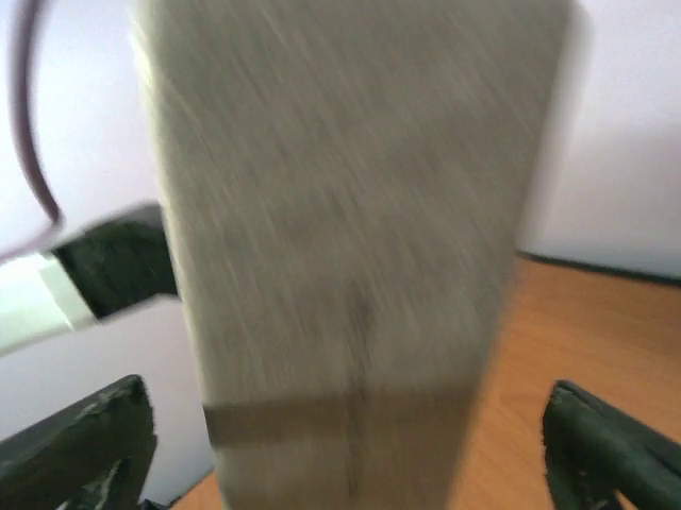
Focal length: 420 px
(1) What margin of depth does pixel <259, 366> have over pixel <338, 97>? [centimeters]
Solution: 2.2 centimetres.
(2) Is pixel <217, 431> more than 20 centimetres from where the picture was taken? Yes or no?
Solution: No.
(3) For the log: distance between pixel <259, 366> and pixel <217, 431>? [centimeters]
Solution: 2.2 centimetres.
